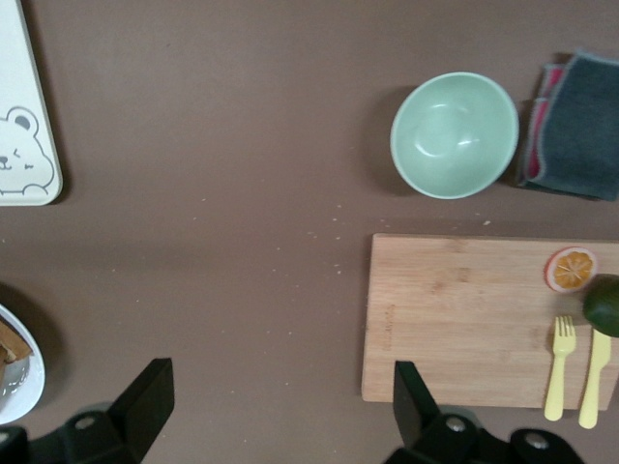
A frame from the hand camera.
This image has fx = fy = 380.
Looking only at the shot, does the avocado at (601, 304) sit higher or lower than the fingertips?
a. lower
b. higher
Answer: b
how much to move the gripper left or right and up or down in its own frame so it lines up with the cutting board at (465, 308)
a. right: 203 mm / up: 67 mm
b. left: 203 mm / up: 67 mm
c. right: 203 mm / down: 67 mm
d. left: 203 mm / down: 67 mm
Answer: c
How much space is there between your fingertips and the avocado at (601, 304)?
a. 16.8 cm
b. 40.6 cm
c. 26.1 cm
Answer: b
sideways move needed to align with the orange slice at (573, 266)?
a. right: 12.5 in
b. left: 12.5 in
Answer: a
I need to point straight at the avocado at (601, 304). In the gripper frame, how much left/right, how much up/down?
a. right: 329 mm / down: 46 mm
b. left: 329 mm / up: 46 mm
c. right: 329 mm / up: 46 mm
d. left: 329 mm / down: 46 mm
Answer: a
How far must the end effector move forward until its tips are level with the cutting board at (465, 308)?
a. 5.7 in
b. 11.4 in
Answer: b
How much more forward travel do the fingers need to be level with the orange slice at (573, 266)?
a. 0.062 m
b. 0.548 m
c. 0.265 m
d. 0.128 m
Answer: c
